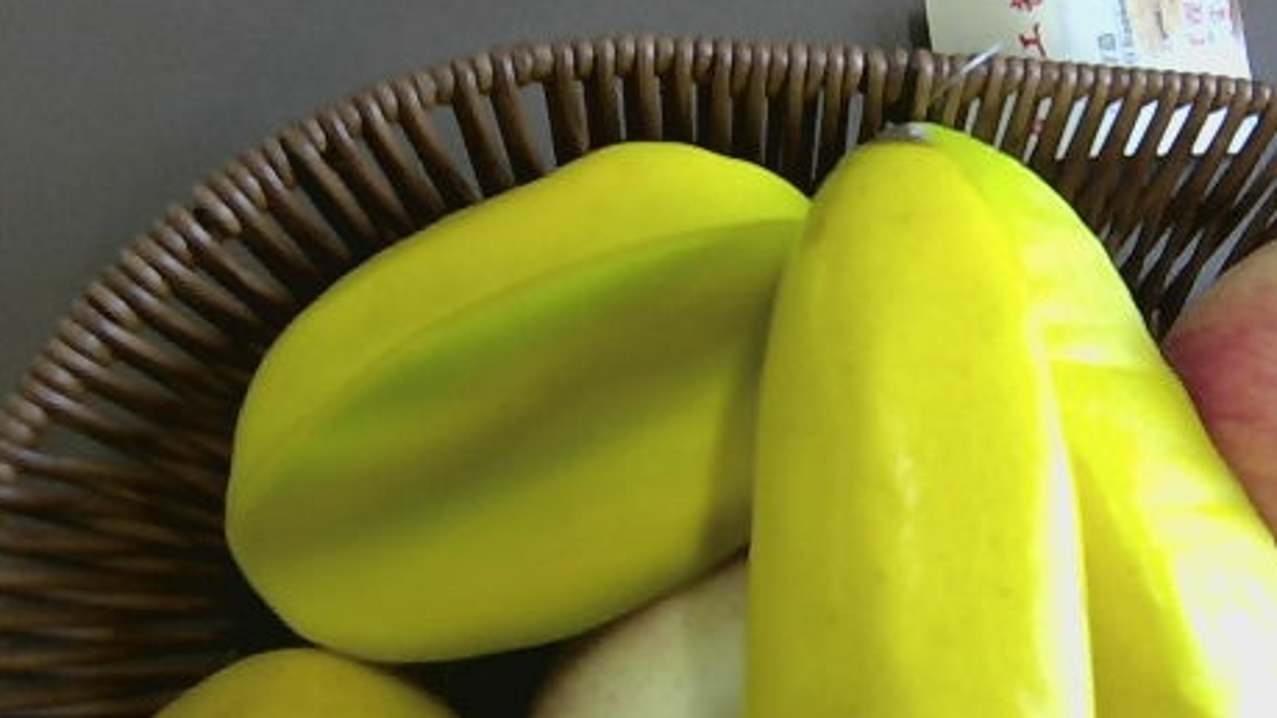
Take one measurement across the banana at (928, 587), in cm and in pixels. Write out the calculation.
Physical size ≈ 3.7 cm
Edge pixels: (749, 587), (1080, 587)
Apparent size = 1080 − 749 = 331 px
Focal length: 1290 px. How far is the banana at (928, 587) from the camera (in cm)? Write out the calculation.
Distance = focal length × physical size / apparent size = 1290 × 3.7 / 331 = 14.4 cm
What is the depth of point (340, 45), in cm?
24.9
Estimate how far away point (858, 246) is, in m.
0.162
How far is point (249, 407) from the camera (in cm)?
18.3
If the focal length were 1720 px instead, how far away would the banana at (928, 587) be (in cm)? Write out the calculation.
Distance = focal length × physical size / apparent size = 1720 × 3.7 / 331 = 19.2 cm
